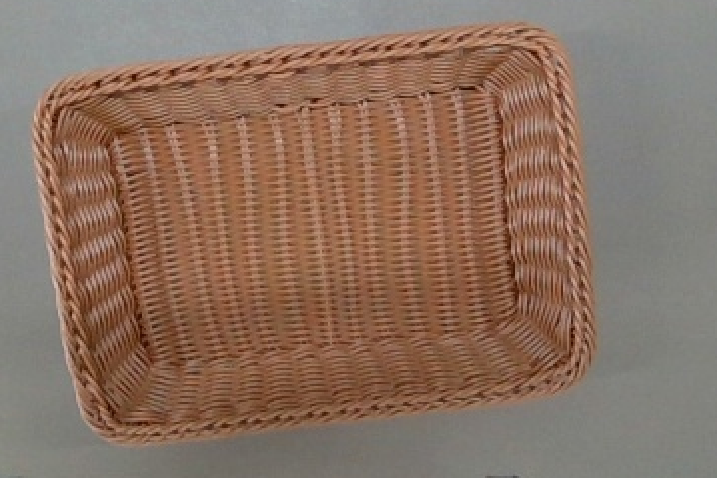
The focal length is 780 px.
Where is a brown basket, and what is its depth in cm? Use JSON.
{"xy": [310, 233], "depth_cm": 54.6}
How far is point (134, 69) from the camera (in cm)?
47.2
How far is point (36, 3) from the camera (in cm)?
53.5
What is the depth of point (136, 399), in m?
0.530
